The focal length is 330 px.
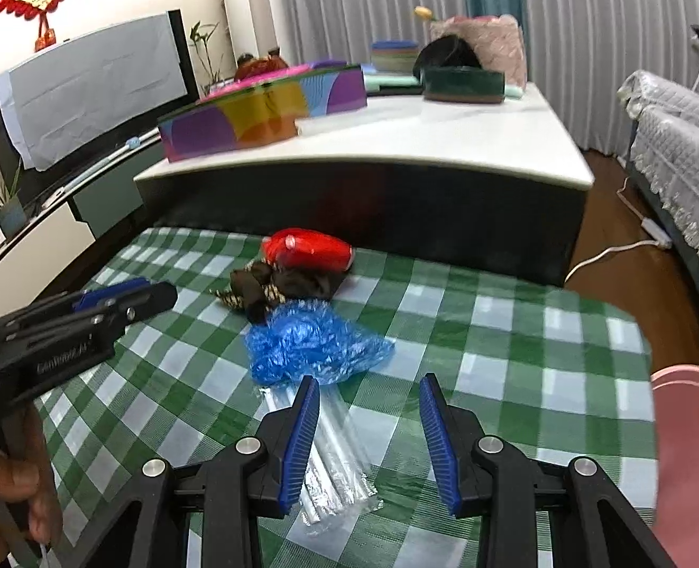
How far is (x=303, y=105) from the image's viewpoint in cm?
34.1

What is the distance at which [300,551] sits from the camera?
0.124 metres

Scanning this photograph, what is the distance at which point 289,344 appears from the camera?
0.207 metres

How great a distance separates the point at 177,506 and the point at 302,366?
137 millimetres

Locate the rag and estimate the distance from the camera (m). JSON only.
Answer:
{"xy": [284, 285], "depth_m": 0.244}

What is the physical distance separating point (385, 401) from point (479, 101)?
1.532ft

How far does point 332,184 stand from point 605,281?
766mm

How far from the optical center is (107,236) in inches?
43.24

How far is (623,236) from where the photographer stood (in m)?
0.783

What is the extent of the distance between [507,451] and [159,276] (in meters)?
0.407

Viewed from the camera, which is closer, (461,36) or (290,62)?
(461,36)

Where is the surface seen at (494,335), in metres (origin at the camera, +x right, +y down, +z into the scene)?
(0.103, 0.036, 0.214)

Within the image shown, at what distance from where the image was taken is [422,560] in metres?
0.112

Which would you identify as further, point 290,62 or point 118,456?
point 290,62

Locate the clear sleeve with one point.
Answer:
[337,462]

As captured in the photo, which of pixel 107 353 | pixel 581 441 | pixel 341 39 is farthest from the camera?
pixel 341 39

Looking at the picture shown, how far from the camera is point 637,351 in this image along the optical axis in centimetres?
16.9

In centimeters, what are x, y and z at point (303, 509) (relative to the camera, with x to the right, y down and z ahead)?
(-2.7, 12.1, 14.3)

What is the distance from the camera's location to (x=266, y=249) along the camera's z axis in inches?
10.66

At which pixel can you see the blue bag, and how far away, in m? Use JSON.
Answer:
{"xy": [311, 343], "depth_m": 0.205}
